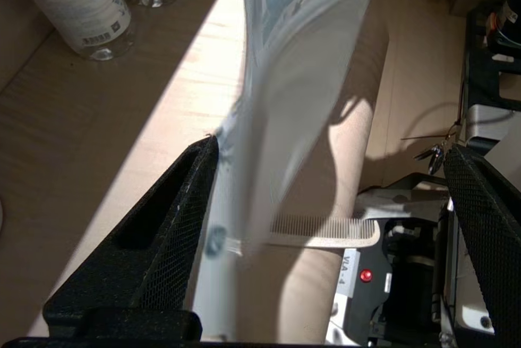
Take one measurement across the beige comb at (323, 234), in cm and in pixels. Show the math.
Physical size ≈ 2.6 cm
Edge pixels: (323, 247), (325, 216)
Size in pixels = sqrt((325 - 323)^2 + (247 - 216)^2) = 31 px
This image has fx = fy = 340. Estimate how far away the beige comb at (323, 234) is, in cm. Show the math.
Distance = focal length * physical size / size in pixels = 340 * 2.6 / 31 = 28.5 cm
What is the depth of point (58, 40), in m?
0.36
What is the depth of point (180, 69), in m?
0.35
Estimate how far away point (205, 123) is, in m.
0.33
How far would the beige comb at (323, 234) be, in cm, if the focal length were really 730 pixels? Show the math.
Distance = focal length * physical size / size in pixels = 730 * 2.6 / 31 = 61.2 cm
